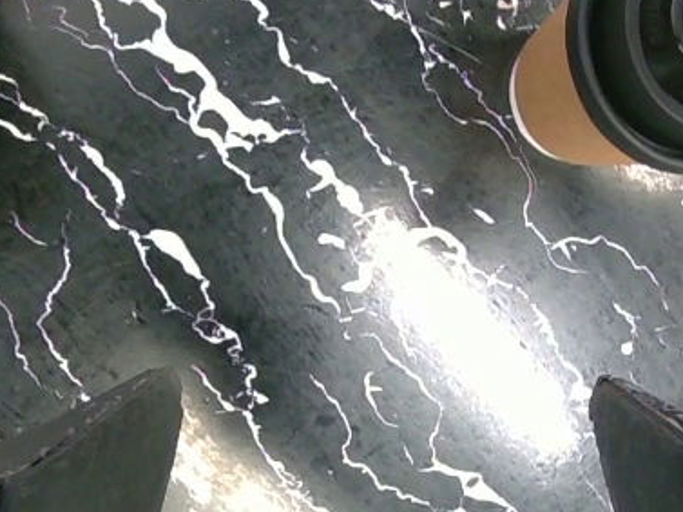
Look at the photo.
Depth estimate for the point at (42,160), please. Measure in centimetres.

28.9

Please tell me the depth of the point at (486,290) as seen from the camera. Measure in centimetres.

31.5

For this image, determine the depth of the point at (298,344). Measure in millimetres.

303

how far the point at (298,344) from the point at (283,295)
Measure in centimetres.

2.2

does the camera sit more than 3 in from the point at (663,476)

yes

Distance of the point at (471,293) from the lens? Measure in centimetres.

31.4

